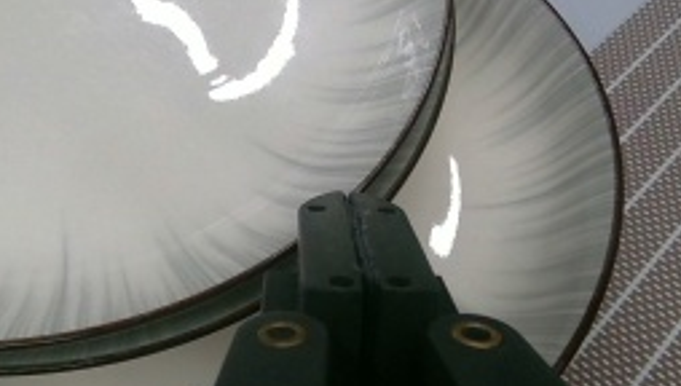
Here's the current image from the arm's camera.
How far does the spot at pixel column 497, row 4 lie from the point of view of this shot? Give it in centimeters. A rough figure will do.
17 centimeters
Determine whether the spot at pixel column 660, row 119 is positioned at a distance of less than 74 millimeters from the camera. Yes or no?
no
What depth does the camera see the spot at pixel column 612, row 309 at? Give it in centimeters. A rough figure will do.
14 centimeters
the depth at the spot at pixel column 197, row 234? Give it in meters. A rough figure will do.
0.15 meters
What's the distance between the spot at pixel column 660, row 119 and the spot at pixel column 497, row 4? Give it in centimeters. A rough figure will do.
6 centimeters
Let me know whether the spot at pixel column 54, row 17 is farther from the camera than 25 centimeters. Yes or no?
no
